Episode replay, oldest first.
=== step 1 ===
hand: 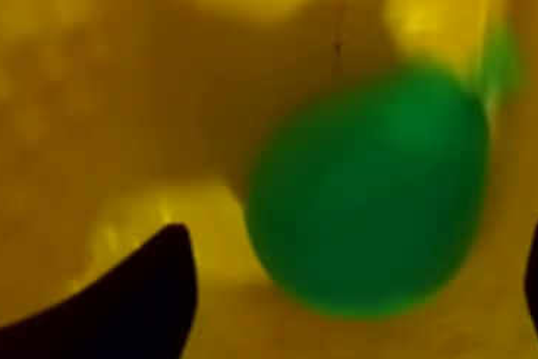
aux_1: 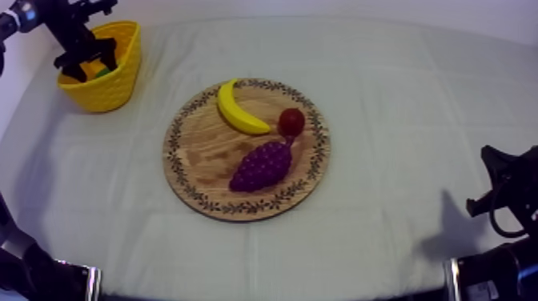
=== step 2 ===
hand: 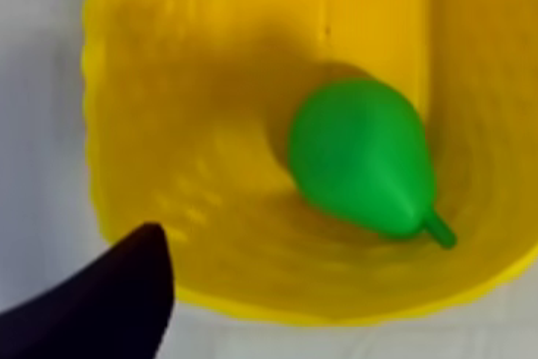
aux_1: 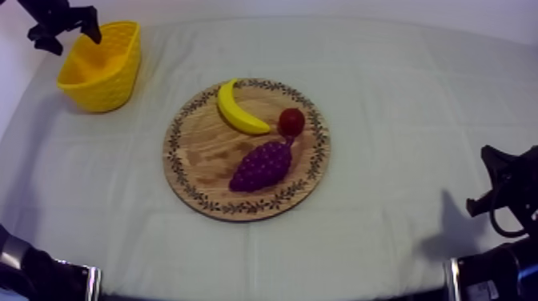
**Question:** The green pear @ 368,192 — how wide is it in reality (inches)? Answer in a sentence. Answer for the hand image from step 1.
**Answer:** From the image, the width of the green pear @ 368,192 is estimated at 3.5 in.

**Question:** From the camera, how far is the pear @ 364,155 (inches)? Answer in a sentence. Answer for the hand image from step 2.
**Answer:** From the lens, the pear @ 364,155 is about 9.7 in away.

